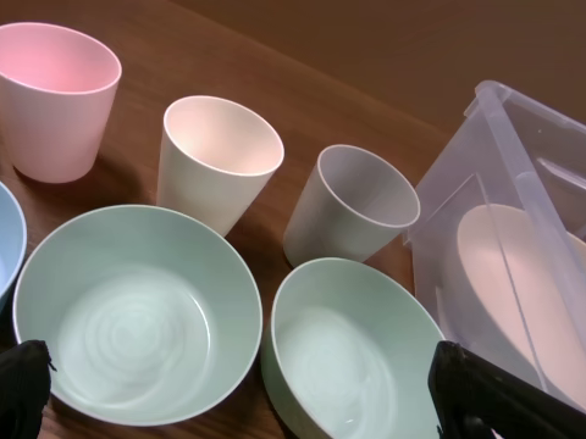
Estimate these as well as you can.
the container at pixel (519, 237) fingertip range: 21.6 cm
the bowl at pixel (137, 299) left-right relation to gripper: left
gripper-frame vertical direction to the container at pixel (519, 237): down
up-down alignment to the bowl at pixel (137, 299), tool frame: 7.8 cm down
